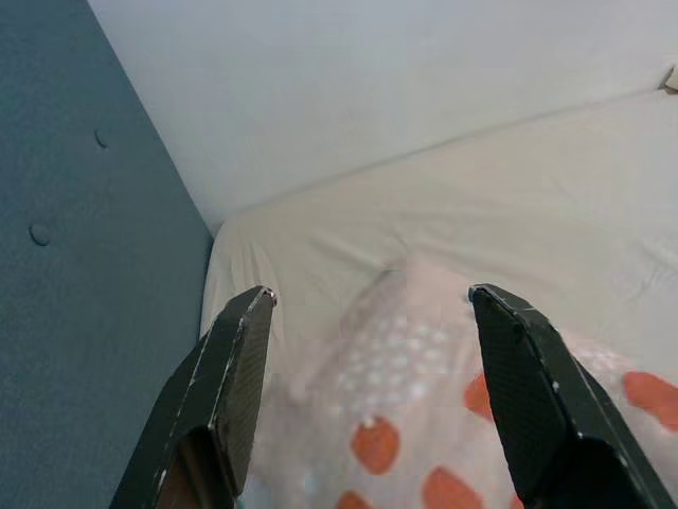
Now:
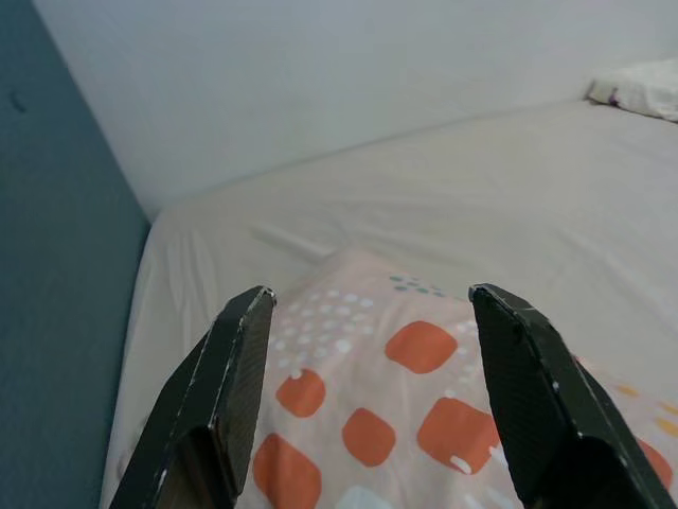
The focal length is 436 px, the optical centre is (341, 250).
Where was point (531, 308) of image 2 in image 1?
on the gripper
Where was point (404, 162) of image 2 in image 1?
[464, 169]
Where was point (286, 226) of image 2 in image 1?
[345, 239]
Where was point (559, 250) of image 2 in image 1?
[639, 268]
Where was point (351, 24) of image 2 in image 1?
[408, 30]
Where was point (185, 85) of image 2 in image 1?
[244, 101]
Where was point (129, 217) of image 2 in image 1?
[194, 232]
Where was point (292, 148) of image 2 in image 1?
[349, 157]
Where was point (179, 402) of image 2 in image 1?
on the gripper
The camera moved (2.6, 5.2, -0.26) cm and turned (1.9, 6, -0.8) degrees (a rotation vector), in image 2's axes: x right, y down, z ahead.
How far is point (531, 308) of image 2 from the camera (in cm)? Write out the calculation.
In image 1: it moves with the camera, so can't triangulate
Estimated depth ≈ 9.2 cm
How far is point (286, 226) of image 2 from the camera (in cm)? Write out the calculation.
In image 1: (345, 239)
Lens distortion: small
Corrected for the turn = (345, 239) rotated by (-1.9, -6, 0.8) degrees = (299, 253)
Disparity in y = 253 − 226 = 27 px
Pixels from centre = 253 − 250 = 3 px
Depth = (focal length × move down − pixels from centre × move ahead) / disparity = (436 × 5.2 − 3 × (-0.26)) / 27 = (2267.2 − (-0.78)) / 27 = 2267.98 / 27 = 84.0 cm
